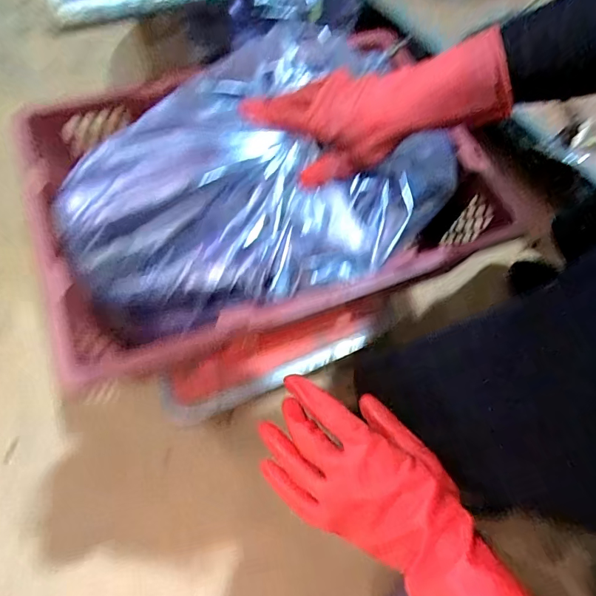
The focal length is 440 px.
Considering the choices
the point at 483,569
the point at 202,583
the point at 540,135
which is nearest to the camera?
the point at 483,569

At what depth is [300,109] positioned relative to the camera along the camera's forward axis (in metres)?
0.416

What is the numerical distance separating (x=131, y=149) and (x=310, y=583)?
1.631 feet

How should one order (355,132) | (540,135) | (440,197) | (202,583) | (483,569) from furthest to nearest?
(540,135) → (202,583) → (440,197) → (355,132) → (483,569)

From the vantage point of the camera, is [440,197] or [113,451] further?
[113,451]

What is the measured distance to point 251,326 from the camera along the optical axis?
0.407 m

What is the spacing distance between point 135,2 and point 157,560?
0.600 meters

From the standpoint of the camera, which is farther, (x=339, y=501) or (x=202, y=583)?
(x=202, y=583)

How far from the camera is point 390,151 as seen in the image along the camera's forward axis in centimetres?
39.2

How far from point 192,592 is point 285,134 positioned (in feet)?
1.649

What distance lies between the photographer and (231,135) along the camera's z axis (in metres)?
0.418

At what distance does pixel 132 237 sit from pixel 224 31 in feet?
1.109

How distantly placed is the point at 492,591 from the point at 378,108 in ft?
1.183

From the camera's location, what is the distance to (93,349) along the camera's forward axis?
41.2cm

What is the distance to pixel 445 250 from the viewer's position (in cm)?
44.2

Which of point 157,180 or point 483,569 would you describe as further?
point 157,180

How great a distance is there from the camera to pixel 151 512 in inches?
19.87

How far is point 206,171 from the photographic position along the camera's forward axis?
15.92 inches

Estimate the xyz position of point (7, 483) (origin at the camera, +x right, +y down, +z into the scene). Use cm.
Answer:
(-35.2, 22.6, 53.3)

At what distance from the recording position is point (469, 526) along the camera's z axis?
0.281m

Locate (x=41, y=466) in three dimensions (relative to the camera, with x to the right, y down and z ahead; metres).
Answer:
(-0.311, 0.204, 0.532)

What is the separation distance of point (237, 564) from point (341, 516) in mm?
279

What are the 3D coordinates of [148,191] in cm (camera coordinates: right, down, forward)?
(-14.1, -10.0, 41.3)
